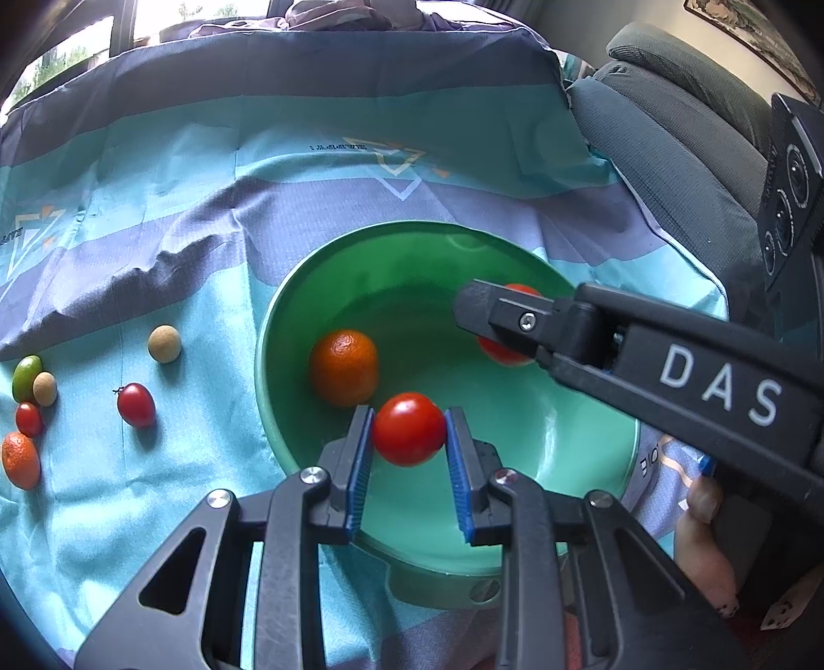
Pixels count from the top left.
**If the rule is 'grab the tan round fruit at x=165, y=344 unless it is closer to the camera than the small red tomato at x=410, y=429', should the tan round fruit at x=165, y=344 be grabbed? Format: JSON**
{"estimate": "yes"}

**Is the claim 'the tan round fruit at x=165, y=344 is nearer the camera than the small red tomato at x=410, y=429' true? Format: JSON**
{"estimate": "no"}

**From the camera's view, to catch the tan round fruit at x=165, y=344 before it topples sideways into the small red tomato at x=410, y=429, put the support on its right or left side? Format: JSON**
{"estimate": "right"}

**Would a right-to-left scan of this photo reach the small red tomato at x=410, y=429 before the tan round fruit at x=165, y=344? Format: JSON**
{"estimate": "yes"}

